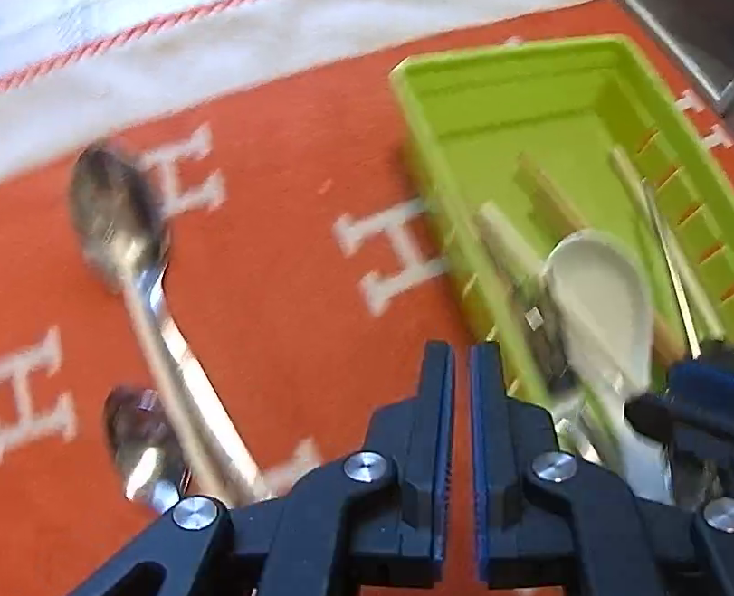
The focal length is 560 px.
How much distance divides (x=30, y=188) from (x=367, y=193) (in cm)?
17.0

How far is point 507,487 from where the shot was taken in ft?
0.26

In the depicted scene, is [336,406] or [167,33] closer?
[336,406]

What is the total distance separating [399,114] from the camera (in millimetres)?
260

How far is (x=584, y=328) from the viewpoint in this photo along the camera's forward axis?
20.2 centimetres

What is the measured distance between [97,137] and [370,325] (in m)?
0.17

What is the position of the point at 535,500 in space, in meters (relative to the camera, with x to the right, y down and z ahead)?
(0.024, 0.032, 0.079)

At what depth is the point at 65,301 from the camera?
0.22 meters

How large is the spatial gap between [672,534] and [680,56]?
72.3 cm

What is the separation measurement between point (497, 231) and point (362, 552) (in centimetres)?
17.4

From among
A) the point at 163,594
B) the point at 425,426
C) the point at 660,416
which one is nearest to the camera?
the point at 163,594

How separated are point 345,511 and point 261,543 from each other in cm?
1.3

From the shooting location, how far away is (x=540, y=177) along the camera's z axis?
24.3 centimetres

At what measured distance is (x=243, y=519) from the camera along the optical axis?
0.255ft

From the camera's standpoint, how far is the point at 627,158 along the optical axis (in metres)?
0.25

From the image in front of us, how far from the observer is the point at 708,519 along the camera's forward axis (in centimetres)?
6.3

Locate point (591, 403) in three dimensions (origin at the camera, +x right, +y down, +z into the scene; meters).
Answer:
(0.081, 0.041, 0.192)

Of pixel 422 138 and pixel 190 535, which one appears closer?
pixel 190 535

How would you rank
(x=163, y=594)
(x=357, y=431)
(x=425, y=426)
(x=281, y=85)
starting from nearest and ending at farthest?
(x=163, y=594), (x=425, y=426), (x=357, y=431), (x=281, y=85)

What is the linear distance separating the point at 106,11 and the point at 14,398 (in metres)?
0.23

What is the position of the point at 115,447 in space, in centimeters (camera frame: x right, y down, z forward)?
(-9.6, 5.8, 19.1)

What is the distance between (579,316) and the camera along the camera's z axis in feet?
0.67

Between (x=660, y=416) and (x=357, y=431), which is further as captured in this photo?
(x=357, y=431)
